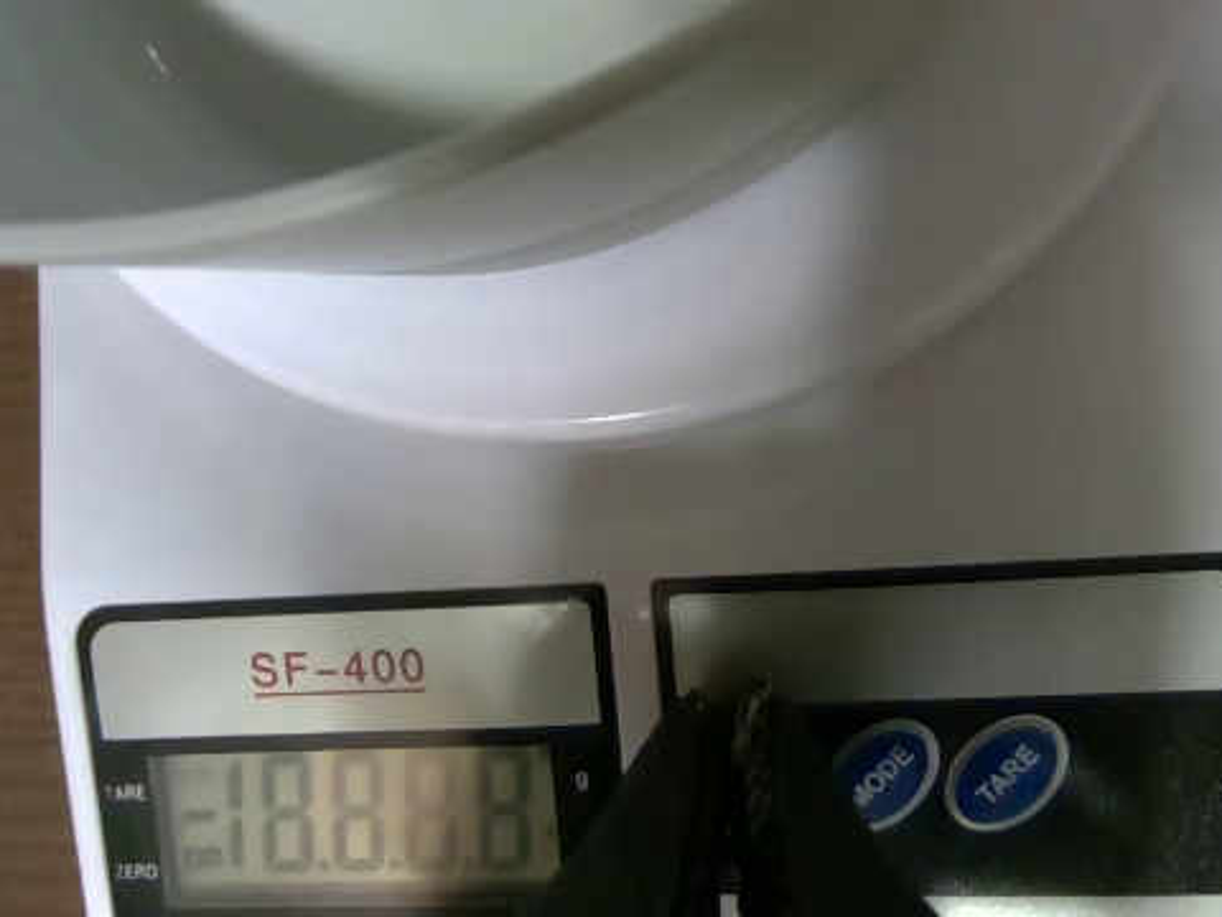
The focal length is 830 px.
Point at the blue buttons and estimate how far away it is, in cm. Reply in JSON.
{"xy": [1011, 773], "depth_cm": 9.4}
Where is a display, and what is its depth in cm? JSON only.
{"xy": [334, 816], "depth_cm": 10.2}
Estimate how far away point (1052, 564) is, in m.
0.092
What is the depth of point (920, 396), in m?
0.093
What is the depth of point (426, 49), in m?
0.084
